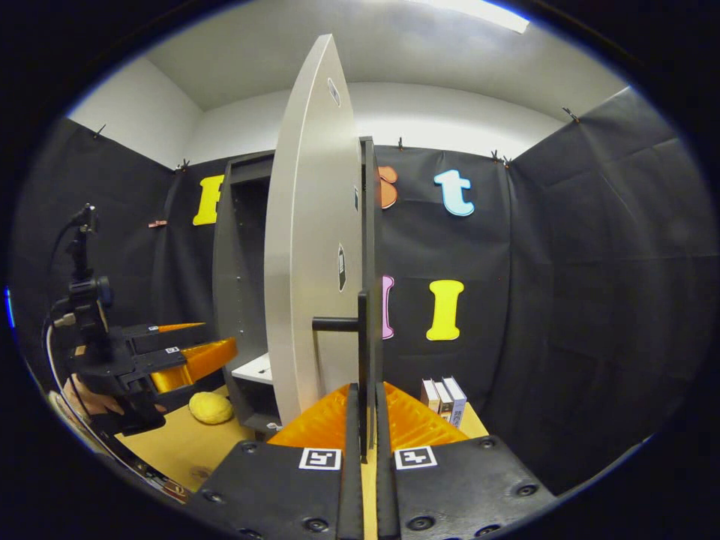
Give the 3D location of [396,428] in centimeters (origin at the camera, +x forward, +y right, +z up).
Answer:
(8.4, 1.5, -7.7)

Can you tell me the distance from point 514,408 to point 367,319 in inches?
42.91

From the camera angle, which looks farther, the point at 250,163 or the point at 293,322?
the point at 250,163

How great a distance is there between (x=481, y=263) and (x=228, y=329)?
36.34 inches

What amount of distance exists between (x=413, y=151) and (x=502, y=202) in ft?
1.568

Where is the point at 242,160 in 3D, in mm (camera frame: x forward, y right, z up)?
(470, -277, 288)

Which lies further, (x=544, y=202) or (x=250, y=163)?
(x=544, y=202)

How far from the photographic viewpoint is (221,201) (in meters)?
0.481

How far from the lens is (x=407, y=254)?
3.044ft

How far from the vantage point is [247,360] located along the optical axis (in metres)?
0.545

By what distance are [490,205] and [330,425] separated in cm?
109.2

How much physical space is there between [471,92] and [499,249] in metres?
1.322

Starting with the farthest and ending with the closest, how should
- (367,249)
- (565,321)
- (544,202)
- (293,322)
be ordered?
(544,202) > (565,321) > (367,249) > (293,322)

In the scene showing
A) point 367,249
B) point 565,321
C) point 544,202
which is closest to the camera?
point 367,249

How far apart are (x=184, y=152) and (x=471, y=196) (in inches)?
73.32

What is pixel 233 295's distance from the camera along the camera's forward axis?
0.523 meters

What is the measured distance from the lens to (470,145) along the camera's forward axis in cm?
103.3

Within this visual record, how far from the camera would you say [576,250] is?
1.896 feet

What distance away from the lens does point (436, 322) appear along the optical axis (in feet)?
2.973

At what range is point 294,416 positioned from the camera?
0.100 metres

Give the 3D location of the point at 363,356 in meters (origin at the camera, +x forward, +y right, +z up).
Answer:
(0.125, 0.001, -0.053)

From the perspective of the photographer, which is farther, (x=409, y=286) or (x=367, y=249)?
(x=409, y=286)

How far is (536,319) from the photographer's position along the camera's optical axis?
0.756 m
